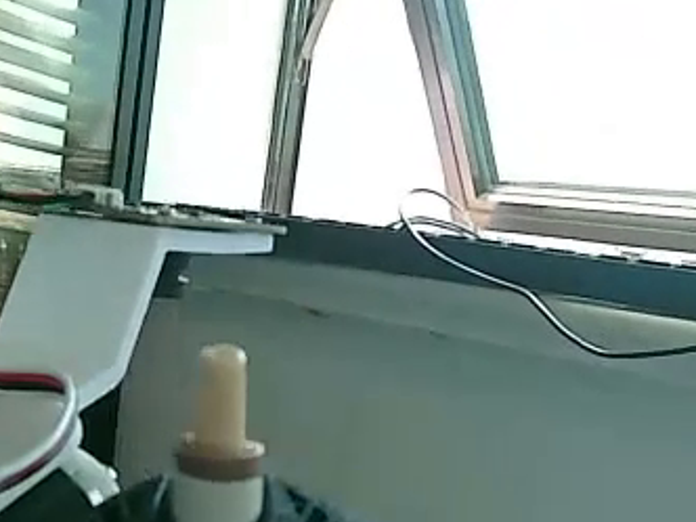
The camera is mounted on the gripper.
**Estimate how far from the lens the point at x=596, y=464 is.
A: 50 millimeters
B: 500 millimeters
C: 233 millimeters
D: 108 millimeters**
B

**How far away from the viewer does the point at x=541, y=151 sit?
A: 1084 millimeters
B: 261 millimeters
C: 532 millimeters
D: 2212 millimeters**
A

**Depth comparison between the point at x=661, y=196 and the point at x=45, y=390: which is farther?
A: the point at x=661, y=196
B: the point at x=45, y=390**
A

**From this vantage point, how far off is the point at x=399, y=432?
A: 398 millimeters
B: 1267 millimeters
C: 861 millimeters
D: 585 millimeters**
D

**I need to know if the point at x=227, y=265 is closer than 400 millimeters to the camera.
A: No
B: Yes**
A

